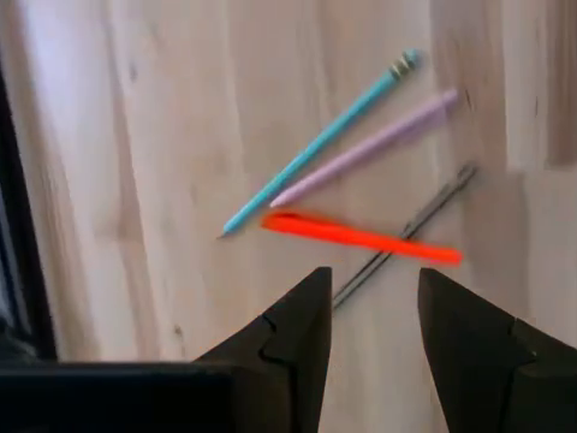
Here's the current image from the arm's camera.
<question>With pixel rows counted downward from the top edge, which has the smaller row number, the teal pencil at (400, 67) or the orange pencil at (293, 223)? Return JSON.</question>
<answer>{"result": "the teal pencil"}</answer>
<question>If a cloth is pulled across the picture starting from the left edge, which gets covered first: the teal pencil at (400, 67) or the orange pencil at (293, 223)? Return JSON.</question>
<answer>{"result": "the orange pencil"}</answer>
<question>If the robot shifts sideways to the camera's left, does it go toward or away from the teal pencil at (400, 67)? Return JSON.</question>
<answer>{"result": "away from"}</answer>
